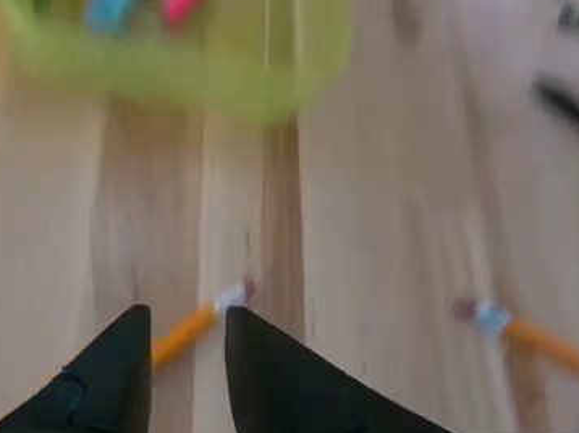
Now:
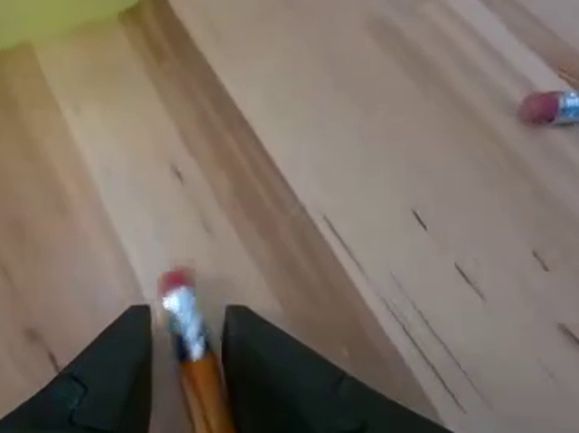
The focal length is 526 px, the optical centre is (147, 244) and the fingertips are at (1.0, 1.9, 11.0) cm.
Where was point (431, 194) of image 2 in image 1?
[376, 322]
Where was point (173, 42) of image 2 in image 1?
[287, 155]
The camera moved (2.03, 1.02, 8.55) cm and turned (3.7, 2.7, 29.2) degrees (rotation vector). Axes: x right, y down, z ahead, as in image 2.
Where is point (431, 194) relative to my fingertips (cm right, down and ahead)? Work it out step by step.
In image 1: (376, 322)
Lens distortion: small
Without the rotation = (376, 322) rotated by (-3.7, -2.7, -29.2) degrees = (366, 239)
Parallax in x = 366 - 431 = -65 px
Pixels from centre = 366 - 147 = 219 px
Depth = (focal length × move right - pixels from centre × move ahead) / parallax = (526 × 2.03 - 219 × 8.55) / (-65) = (1067.78 - 1872.45) / (-65) = -804.67 / (-65) = 12.4 cm
Right of the camera = (x - centre x) × depth / focal length = (431 - 147) × 12.4 / 526 = 6.7 cm
Down from the camera = (y - centre y) × depth / focal length = (194 - 244) × 12.4 / 526 = -1.2 cm
Offset = (right, down, depth) - fingertips = (6.7, -1.2, 12.4) - (1.0, 1.9, 11.0) = (5.7, -3.1, 1.4) cm
Would closing now pinch that exact spot? no
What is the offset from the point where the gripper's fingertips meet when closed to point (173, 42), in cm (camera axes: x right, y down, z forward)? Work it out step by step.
In image 1: (287, 155)
Lens distortion: small
Without the rotation = (287, 155) rotated by (-3.7, -2.7, -29.2) degrees = (209, 139)
Parallax in y = 139 - 42 = 97 px
Pixels from centre = 139 - 244 = -105 px
Depth = (focal length × move down - pixels from centre × move ahead) / parallax = (526 × 1.02 - (-105) × 8.55) / 97 = (536.52 - (-897.75)) / 97 = 1434.27 / 97 = 14.8 cm
Right of the camera = (x - centre x) × depth / focal length = (173 - 147) × 14.8 / 526 = 0.7 cm
Down from the camera = (y - centre y) × depth / focal length = (42 - 244) × 14.8 / 526 = -5.7 cm
Offset = (right, down, depth) - fingertips = (0.7, -5.7, 14.8) - (1.0, 1.9, 11.0) = (-0.3, -7.6, 3.8) cm
Would closing now pinch that exact spot? no
